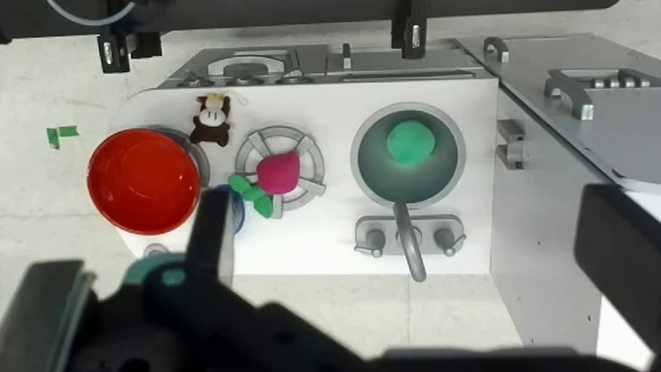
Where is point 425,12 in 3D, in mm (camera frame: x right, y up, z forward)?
(96, 177, 647)

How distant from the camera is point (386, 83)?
34.93 inches

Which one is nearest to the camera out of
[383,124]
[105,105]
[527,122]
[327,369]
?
[327,369]

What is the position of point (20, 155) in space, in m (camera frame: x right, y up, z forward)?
(-0.731, 0.073, 1.463)

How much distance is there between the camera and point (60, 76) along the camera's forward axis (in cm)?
138.7

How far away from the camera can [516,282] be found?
2.725 ft

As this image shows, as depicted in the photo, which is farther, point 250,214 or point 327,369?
point 250,214

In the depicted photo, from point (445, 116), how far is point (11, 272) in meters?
1.23

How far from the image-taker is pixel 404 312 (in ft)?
4.90

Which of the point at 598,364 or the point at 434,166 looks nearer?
the point at 598,364

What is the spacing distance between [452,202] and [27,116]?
1016 mm

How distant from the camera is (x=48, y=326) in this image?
0.10 meters

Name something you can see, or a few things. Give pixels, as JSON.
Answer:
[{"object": "bottle", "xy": [239, 210]}]

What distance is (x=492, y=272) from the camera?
0.96m

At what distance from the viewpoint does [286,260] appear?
3.257 feet

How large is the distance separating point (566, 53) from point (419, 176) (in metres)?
0.29

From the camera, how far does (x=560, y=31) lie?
1280 mm

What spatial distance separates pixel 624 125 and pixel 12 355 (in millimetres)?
660
